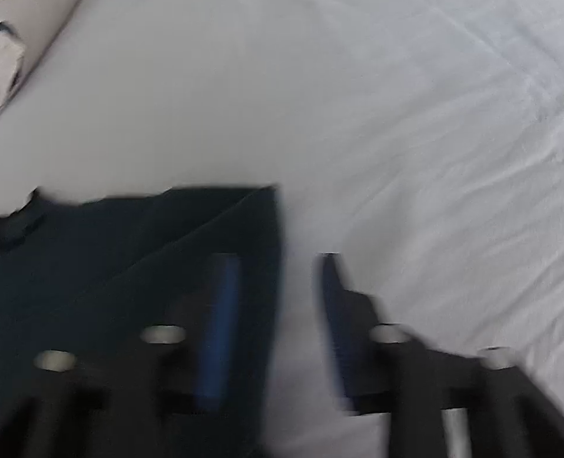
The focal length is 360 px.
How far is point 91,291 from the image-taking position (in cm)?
17.6

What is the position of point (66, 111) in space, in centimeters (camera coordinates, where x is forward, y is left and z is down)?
(31.1, 22.5, -11.4)

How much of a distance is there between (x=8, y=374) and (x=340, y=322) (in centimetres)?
21.4

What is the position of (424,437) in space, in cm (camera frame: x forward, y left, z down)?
(5.2, -2.4, 3.7)

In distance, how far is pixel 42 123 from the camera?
323 mm

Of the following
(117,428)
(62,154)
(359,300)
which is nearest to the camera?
(117,428)

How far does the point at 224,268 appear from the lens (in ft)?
0.328

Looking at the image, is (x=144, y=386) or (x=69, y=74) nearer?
(x=144, y=386)

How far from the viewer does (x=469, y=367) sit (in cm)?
7.4

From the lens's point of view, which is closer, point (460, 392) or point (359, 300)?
point (460, 392)

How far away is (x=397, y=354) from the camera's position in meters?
0.074

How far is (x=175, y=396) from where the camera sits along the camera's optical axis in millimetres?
67

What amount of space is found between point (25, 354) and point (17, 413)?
16.3cm

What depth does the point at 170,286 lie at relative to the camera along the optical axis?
16.4cm

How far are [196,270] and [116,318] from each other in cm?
4.9

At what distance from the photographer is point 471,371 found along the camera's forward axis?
0.073 metres

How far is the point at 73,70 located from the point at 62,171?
0.657 ft

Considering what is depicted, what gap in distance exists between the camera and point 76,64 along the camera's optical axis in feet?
1.221

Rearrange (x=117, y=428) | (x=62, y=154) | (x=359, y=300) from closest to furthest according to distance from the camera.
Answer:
(x=117, y=428)
(x=359, y=300)
(x=62, y=154)

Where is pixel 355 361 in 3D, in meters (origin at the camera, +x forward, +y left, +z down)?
(0.077, -0.016, 0.031)

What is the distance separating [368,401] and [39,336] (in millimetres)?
195

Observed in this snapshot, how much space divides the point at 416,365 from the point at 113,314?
147 millimetres
